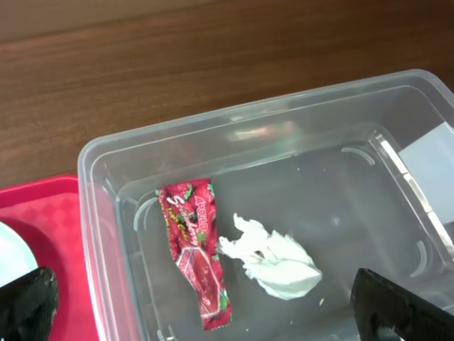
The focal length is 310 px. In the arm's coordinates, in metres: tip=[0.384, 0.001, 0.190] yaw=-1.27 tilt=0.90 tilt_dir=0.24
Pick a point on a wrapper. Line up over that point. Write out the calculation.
Wrapper: pixel (196, 248)
Where the gripper would land: (188, 309)
Gap right in the image: about 0.005 m
Gap up in the image: about 0.051 m
Image right, in the arm's axes = (cos(yaw), sin(yaw)) = (cos(-1.27), sin(-1.27)) = (0.296, -0.955)
Image up, in the arm's axes = (-sin(yaw), cos(yaw)) = (0.955, 0.296)
Move = gap right * image right + gap up * image up = 0.005 * (0.296, -0.955) + 0.051 * (0.955, 0.296) = (0.050, 0.010) m
Target = tip + move = (0.384, 0.001) + (0.050, 0.010) = (0.434, 0.011) m
Distance to move = sqrt(0.050^2 + 0.010^2) = 0.051 m
Lined up already (within 0.02 m)? 0.051 >= 0.02, so no
